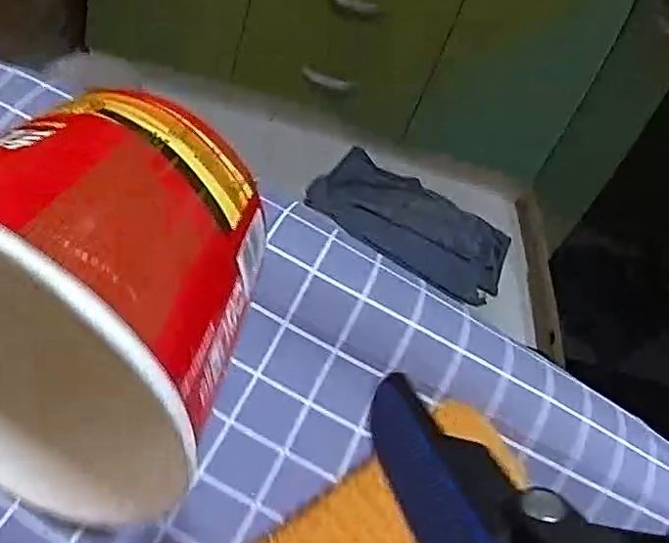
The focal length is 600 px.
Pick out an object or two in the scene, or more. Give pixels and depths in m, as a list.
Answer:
- dark cloth (409, 224): 1.473 m
- red paper cup (67, 293): 0.122 m

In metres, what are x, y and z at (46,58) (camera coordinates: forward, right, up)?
(1.225, -0.654, 0.502)

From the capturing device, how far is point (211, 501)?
8.76 inches

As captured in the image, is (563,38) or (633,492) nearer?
(633,492)

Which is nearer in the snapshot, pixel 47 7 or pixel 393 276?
pixel 393 276

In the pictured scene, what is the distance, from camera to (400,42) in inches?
52.33

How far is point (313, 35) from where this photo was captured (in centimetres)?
133.4

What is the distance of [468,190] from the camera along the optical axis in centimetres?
164.8

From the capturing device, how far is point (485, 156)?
1.548 metres

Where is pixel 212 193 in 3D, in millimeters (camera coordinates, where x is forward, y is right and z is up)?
(187, -38, 25)

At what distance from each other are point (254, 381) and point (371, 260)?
0.085 meters

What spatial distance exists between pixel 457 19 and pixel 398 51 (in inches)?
6.53

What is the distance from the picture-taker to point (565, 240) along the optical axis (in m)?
1.412

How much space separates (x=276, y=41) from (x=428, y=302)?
3.952 feet

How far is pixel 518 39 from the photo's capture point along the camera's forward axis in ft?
4.219

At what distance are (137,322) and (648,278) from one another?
1136 millimetres

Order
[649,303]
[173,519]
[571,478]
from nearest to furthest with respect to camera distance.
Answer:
[173,519] < [571,478] < [649,303]

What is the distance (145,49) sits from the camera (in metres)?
1.386
